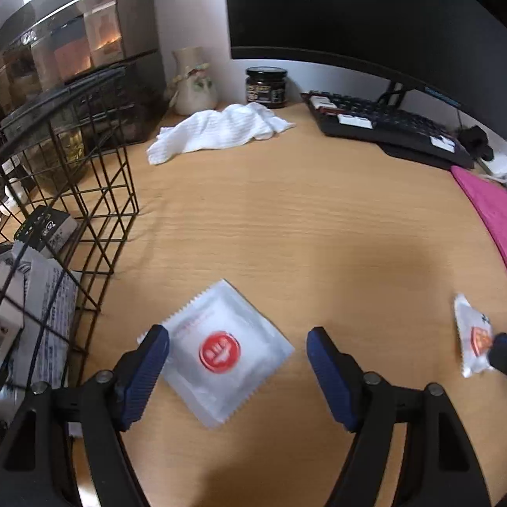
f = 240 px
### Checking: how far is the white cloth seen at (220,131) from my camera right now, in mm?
231

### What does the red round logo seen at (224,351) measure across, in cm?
2.3

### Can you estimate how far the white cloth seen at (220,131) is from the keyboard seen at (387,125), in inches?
9.2

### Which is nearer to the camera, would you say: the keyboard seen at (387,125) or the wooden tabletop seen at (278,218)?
wooden tabletop

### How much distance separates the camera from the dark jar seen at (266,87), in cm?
28.3

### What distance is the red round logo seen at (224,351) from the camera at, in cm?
12.2

